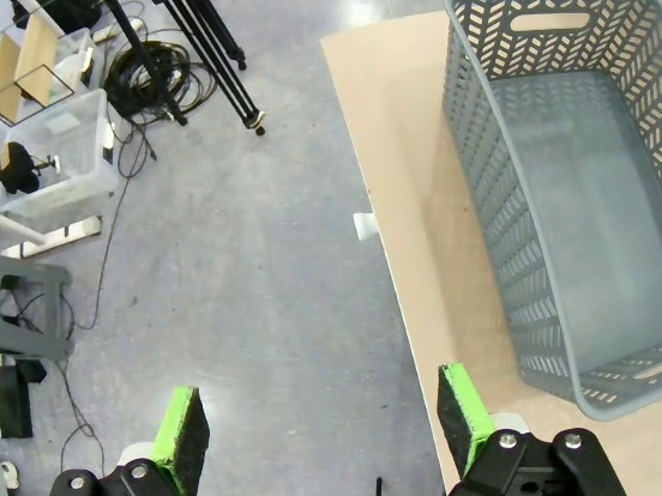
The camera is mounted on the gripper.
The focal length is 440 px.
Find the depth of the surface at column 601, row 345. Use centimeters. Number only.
31.1

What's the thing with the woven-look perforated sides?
A plastic basket

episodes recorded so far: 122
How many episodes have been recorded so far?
122 episodes have been recorded so far.

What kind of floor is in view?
It's a smooth grey floor with a slight shine.

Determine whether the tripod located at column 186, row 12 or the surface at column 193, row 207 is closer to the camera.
tripod located at column 186, row 12

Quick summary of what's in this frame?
A gripper's two green-and-black fingers are in the foreground, with an empty grey plastic basket on a tan board to the right and cables, clear bins and tripod legs on the left.

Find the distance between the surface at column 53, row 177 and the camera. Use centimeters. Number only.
146.2

